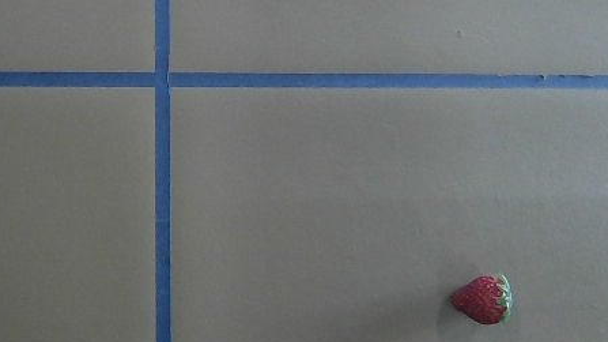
* **the strawberry seen at 486,299 width, estimated:** 3.6cm
* **distance from camera to the strawberry seen at 486,299:** 40.6cm
